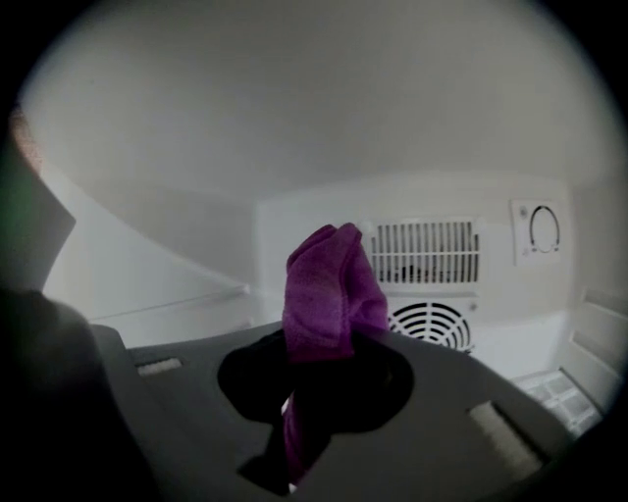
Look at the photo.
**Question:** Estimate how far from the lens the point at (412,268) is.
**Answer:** 100 mm

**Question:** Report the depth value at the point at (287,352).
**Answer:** 77 mm

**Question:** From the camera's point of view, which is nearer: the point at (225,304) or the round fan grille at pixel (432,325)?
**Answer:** The round fan grille at pixel (432,325)

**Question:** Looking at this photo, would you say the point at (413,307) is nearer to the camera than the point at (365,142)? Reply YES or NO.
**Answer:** NO

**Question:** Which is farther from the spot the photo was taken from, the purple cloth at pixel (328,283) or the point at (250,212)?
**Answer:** The point at (250,212)

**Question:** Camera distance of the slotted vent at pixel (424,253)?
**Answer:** 96 mm

